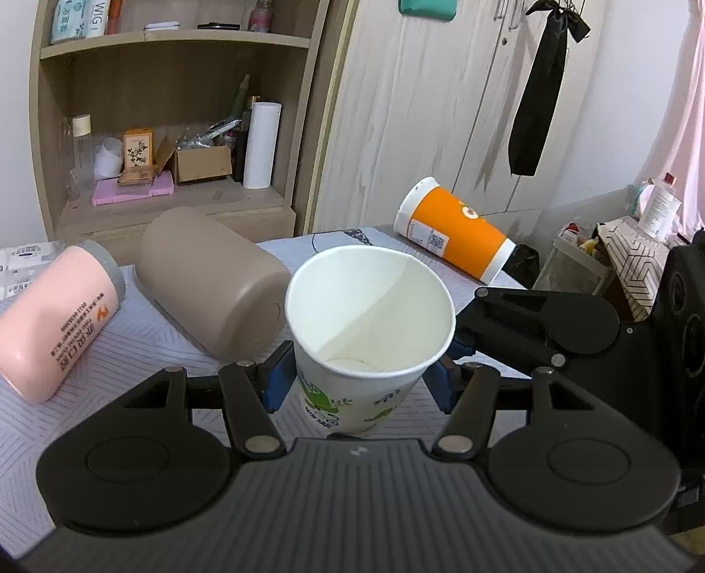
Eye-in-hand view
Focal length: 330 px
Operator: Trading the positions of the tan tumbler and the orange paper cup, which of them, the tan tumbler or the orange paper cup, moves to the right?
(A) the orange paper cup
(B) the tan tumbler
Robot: B
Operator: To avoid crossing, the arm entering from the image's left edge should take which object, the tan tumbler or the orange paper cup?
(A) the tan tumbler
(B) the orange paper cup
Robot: A
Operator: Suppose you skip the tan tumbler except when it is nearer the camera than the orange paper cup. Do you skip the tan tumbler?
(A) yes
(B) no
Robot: B
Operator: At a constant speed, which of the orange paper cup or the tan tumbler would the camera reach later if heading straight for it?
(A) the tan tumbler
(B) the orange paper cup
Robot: B
